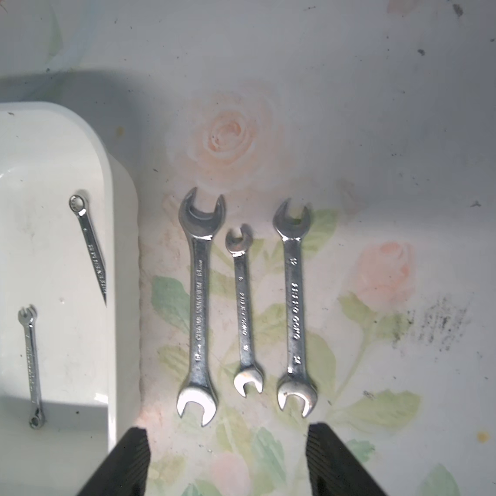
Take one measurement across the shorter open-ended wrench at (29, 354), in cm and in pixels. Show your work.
Physical size ≈ 10.0 cm
Edges: (26, 307), (36, 428)
Size in pixels = √((36 - 26)² + (428 - 307)²) = 121 px
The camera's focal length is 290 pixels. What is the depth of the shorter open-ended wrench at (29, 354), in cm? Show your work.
Distance = focal length · physical size / size in pixels = 290 · 10.0 / 121 = 24.0 cm
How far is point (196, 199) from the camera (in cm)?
23.5
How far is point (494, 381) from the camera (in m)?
0.208
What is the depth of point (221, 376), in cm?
23.8
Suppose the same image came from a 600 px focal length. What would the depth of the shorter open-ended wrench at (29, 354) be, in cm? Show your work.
Distance = focal length · physical size / size in pixels = 600 · 10.0 / 121 = 49.6 cm
